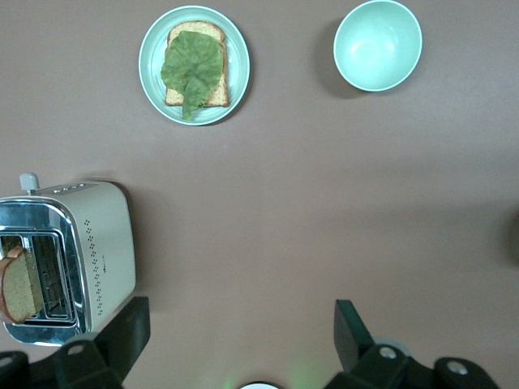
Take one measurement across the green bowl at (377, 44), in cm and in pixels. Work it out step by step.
Physical size ≈ 13.5 cm
Opposite edges: (333, 45), (421, 45)
Apparent size = 421 − 333 = 88 px
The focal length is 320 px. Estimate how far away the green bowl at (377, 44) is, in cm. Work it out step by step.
Depth = focal length × physical size ÷ apparent size = 320 × 13.5 ÷ 88 = 49.1 cm
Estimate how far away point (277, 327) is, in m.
0.664
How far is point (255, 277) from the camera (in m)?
0.645
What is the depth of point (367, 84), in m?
0.522
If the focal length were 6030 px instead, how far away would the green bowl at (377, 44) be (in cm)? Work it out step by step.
Depth = focal length × physical size ÷ apparent size = 6030 × 13.5 ÷ 88 = 925.1 cm
